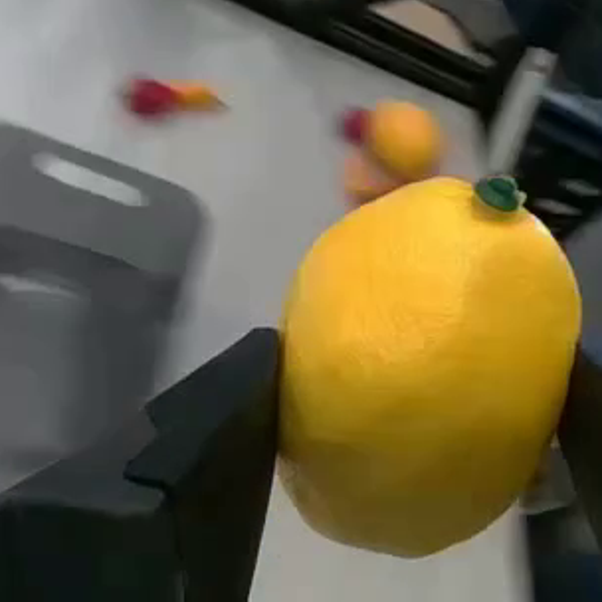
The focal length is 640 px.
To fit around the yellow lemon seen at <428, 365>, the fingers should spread 41 millimetres.
